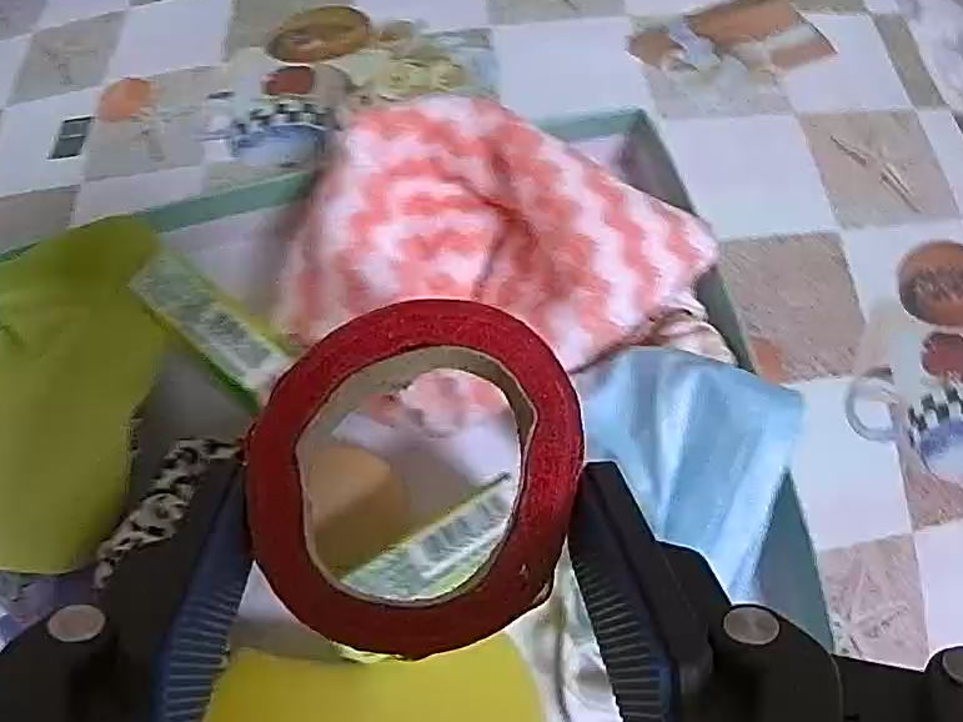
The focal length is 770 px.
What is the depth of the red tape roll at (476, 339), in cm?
12.3
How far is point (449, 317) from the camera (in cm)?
12.3
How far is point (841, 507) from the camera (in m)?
0.22
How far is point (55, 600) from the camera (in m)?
0.21
